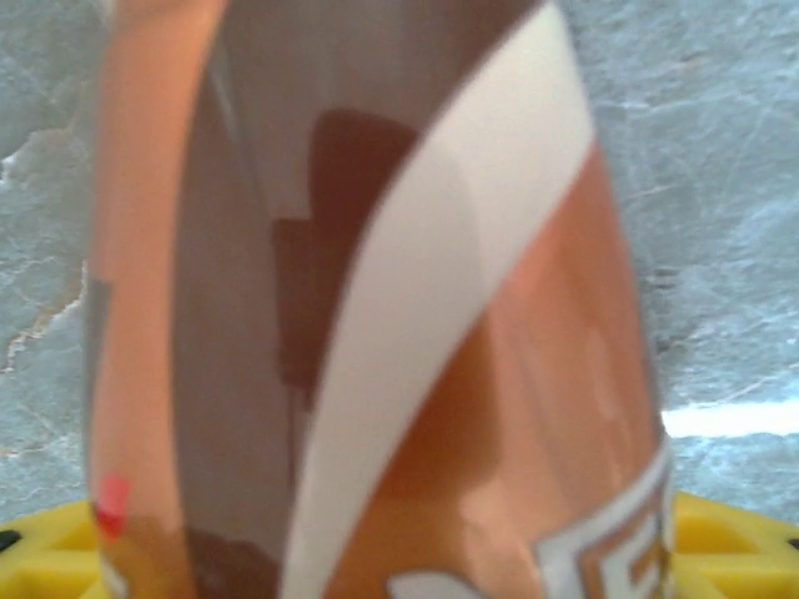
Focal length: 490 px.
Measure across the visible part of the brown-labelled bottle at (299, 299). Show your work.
Actual span ≈ 9.3 cm
Endpoints: (89, 299), (636, 299)
Span in the image = 636 - 89 = 547 px
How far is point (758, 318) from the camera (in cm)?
7.5
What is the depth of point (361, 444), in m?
0.054
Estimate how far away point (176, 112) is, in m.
0.063
